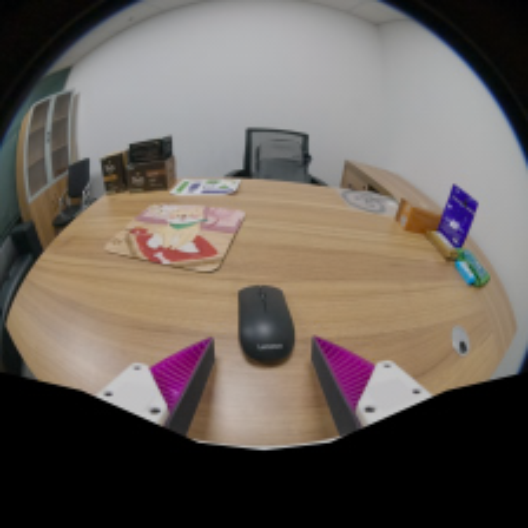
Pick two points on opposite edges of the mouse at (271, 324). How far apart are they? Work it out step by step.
True span ≈ 5.5 cm
Opposite edges: (239, 324), (291, 324)
Apparent span = 291 − 239 = 52 px
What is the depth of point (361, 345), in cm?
22.2
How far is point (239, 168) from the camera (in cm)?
165.5
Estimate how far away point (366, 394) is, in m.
0.072
